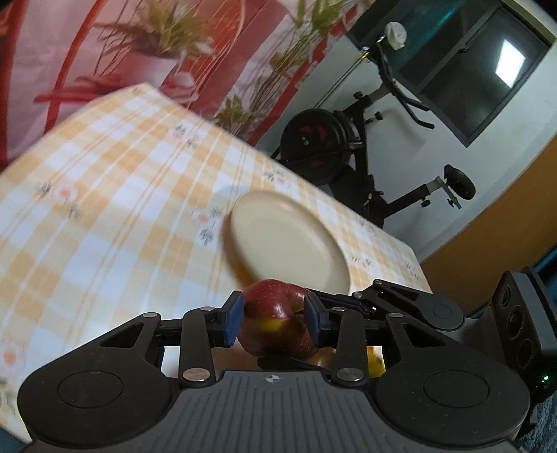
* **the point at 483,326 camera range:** 6 inches.
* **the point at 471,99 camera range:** 47 inches.
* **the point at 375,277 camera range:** 19 inches.
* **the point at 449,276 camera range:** 34 inches.
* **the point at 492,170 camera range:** 44 inches.
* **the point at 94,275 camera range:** 7 inches.
